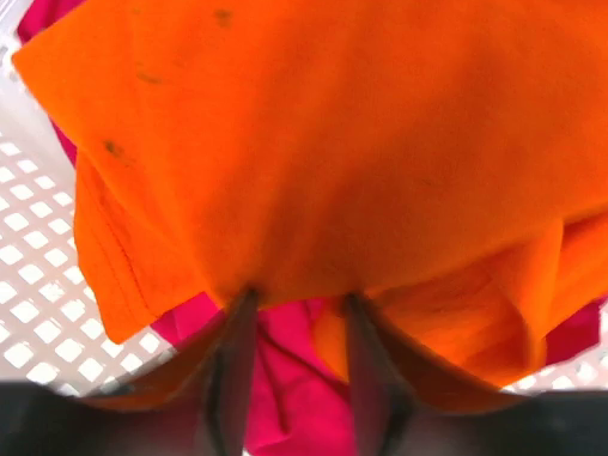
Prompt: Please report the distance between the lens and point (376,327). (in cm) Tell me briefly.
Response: From where the picture was taken, point (376,327) is about 11.3 cm away.

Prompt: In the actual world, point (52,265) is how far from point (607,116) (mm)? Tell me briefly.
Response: The estimated distance from point (607,116) to point (52,265) is 197 mm.

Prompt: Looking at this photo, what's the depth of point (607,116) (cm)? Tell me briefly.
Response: Looking through the camera, point (607,116) is about 12.7 cm away.

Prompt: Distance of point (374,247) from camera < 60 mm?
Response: No.

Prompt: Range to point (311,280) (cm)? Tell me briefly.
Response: Relative to the camera, point (311,280) sits at a depth of 14.0 cm.

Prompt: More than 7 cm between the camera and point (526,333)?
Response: Yes.

